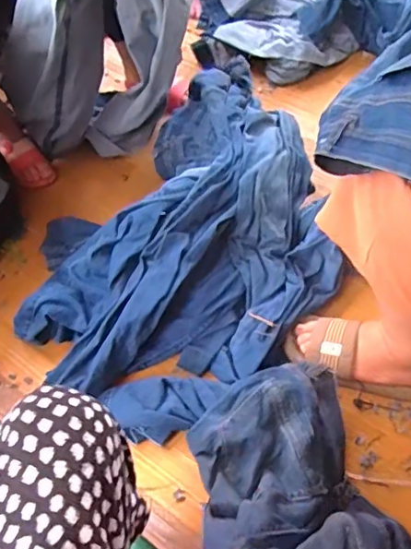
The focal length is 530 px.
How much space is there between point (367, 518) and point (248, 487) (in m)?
0.160

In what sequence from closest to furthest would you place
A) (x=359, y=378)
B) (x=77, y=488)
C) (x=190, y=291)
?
1. (x=77, y=488)
2. (x=359, y=378)
3. (x=190, y=291)

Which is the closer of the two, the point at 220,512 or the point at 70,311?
the point at 220,512

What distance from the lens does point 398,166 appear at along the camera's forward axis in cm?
60.0

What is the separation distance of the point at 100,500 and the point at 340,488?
48.9 cm

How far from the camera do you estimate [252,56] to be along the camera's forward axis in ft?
4.847

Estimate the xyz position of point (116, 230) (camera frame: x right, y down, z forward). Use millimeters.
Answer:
(-161, -80, 958)

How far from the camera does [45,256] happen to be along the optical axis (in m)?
1.079

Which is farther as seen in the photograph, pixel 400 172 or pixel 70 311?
pixel 70 311

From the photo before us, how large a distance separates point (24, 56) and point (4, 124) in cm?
25.7

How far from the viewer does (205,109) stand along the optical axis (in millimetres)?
1160

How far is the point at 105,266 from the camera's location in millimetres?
956

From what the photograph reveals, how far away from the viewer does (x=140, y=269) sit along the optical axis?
35.98 inches

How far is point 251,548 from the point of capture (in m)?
0.603

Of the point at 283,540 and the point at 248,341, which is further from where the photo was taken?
the point at 248,341

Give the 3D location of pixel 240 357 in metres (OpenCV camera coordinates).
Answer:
(0.061, 0.142, 0.906)

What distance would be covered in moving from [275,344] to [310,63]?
0.895 m

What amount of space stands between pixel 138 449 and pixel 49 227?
20.07 inches

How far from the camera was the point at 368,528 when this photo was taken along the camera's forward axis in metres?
0.673

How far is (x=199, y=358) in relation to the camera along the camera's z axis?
931 mm

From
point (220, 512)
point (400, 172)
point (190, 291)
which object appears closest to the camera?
point (400, 172)

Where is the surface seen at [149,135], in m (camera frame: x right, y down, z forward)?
(-0.131, -0.327, 1.259)

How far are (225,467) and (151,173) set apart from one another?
753mm
